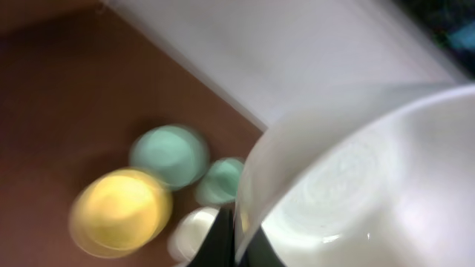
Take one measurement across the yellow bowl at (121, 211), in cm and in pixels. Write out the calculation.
Real size ≈ 12.3 cm
Edges: (95, 181), (143, 245)
Apparent size = √((143 − 95)² + (245 − 181)²) = 80 px
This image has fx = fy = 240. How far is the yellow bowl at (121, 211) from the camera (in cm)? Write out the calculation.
Distance from the camera = focal length × real size / apparent size = 240 × 12.3 / 80 = 36.9 cm
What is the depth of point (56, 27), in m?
0.52
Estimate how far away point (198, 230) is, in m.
0.40
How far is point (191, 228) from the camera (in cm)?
39.6
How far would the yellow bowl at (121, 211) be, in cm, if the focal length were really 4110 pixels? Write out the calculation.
Distance from the camera = focal length × real size / apparent size = 4110 × 12.3 / 80 = 631.9 cm
